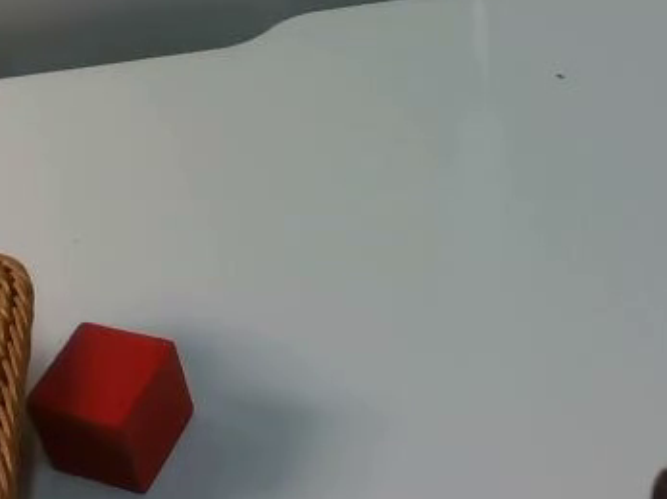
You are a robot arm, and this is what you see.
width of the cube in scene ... 7.0 cm.
